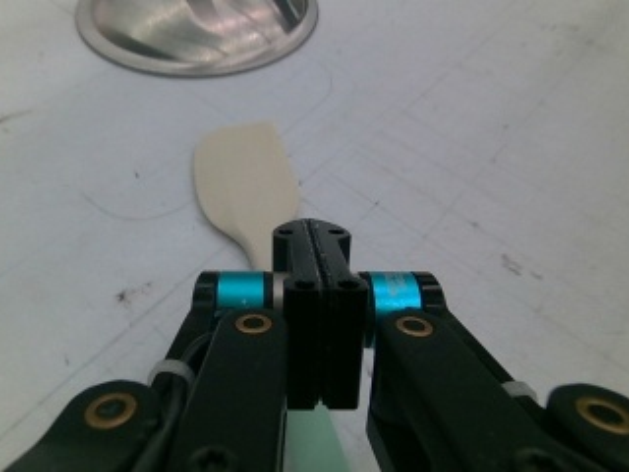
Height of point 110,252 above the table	0 millimeters.
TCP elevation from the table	42 millimeters.
